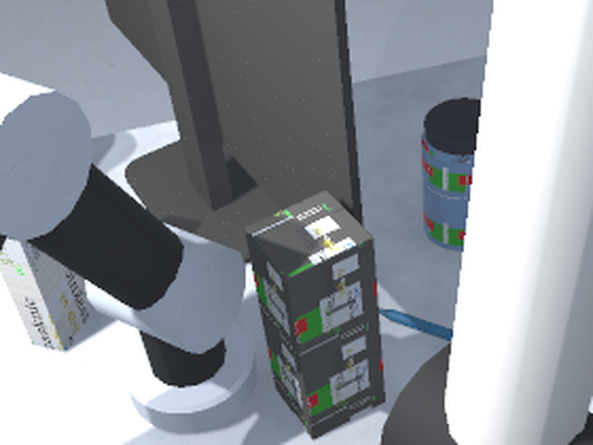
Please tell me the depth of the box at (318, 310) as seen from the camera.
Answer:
around 751 millimetres
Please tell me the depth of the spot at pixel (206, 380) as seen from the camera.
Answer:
around 861 millimetres
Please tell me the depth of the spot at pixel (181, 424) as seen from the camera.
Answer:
around 854 millimetres
